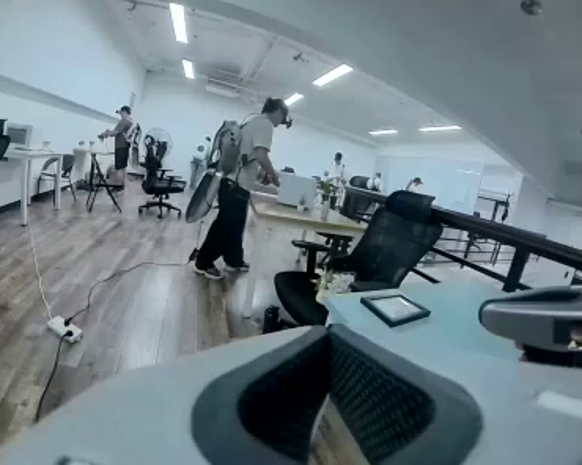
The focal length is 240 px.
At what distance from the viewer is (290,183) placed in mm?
1763

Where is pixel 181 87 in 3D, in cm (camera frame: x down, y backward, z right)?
(-330.9, -479.2, -265.6)

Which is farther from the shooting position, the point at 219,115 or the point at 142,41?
the point at 219,115

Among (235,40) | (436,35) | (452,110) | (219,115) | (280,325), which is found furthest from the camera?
(219,115)

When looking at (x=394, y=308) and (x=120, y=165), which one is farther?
(x=120, y=165)

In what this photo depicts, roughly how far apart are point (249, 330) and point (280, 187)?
1.034 metres

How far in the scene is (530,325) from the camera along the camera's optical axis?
10.8 centimetres

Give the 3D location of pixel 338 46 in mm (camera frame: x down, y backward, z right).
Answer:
(-1538, -1581, 353)

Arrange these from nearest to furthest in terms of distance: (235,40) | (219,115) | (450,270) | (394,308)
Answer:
(394,308), (450,270), (235,40), (219,115)

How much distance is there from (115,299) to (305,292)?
50.65 inches

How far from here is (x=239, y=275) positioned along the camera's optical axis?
218.6 cm

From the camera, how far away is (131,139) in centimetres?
364.2

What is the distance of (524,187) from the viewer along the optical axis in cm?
352.8

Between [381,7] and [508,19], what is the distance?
198.9 cm

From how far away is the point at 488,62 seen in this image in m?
1.901

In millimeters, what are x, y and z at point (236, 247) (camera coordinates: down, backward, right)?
(132, -2077, -474)

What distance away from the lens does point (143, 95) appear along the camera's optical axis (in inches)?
182.59

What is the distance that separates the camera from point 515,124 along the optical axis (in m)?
2.433

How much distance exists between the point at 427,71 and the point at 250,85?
449.8cm

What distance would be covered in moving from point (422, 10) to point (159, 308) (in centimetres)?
347.8

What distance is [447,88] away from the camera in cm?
202.7

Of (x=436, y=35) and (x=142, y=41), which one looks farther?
(x=142, y=41)

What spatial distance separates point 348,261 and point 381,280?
24.2 cm
